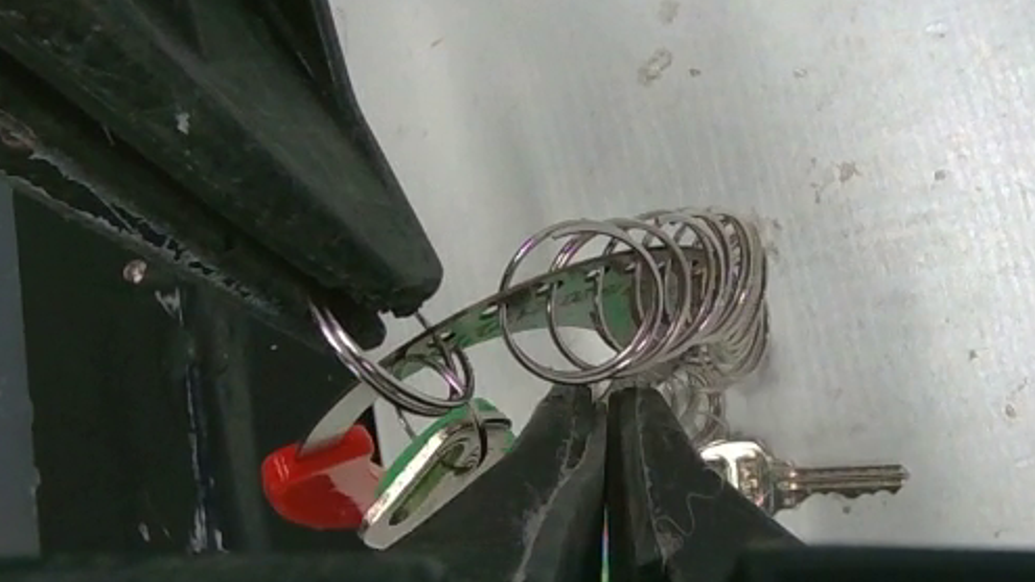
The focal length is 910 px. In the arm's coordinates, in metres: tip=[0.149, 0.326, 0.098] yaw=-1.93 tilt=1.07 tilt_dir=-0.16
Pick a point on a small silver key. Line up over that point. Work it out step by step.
Small silver key: pixel (774, 480)
Where the gripper would land: (732, 421)
Offset right in the picture ≈ 0.011 m
Offset up in the picture ≈ -0.015 m
Picture right, in the arm's axes = (cos(yaw), sin(yaw)) = (cos(-1.93), sin(-1.93)) = (-0.352, -0.936)
Picture up, in the arm's axes = (-sin(yaw), cos(yaw)) = (0.936, -0.352)
Move = offset right * picture right + offset up * picture up = 0.011 * (-0.352, -0.936) + (-0.015) * (0.936, -0.352) = (-0.018, -0.005) m
Target = tip + move = (0.149, 0.326) + (-0.018, -0.005) = (0.131, 0.321) m
Length of the move = sqrt((-0.018)^2 + (-0.005)^2) = 0.019 m
Already lined up (within 0.02 m)? 0.019 < 0.02, so yes
